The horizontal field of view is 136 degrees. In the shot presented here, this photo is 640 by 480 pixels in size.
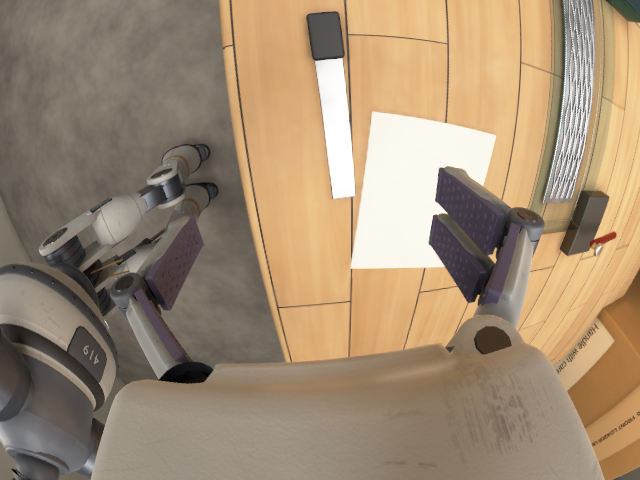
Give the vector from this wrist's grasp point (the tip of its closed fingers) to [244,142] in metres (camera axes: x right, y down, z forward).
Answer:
(-0.084, -0.100, 0.155)

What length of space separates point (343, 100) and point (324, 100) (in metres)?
0.021

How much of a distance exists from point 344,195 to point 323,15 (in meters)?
0.212

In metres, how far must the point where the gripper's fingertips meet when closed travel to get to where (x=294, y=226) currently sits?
0.222

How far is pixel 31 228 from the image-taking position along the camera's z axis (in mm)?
1042

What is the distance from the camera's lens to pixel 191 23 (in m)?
0.695

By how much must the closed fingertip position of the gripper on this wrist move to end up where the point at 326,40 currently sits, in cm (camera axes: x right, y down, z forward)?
(0.8, -19.2, 9.3)

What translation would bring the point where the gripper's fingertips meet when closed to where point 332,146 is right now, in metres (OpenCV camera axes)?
(0.016, -0.095, 0.163)

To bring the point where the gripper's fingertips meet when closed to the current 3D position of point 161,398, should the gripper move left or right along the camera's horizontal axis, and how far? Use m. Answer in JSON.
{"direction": "left", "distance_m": 0.024}

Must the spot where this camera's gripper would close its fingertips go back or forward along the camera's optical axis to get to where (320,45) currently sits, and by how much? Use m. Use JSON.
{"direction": "forward", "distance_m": 0.096}

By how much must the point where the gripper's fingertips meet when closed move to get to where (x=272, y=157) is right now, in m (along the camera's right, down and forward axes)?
(-0.053, -0.084, 0.168)

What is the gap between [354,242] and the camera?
0.367m

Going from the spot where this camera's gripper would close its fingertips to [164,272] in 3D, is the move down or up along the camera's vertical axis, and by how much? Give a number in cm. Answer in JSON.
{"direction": "down", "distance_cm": 2.4}

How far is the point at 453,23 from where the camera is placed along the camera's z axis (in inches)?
8.47

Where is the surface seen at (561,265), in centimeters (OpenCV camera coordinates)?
(56.1, 5.9, 45.0)

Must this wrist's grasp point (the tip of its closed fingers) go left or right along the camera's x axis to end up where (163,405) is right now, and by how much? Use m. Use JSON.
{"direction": "left", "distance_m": 0.023}

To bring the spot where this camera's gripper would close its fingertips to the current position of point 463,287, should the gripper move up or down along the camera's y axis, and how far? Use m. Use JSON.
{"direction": "down", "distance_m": 0.032}

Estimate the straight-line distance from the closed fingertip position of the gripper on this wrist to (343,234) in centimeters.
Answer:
23.4

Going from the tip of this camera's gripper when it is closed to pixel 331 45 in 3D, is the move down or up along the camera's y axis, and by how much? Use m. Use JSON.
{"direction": "up", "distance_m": 0.187}

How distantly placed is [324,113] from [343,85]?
3.8cm
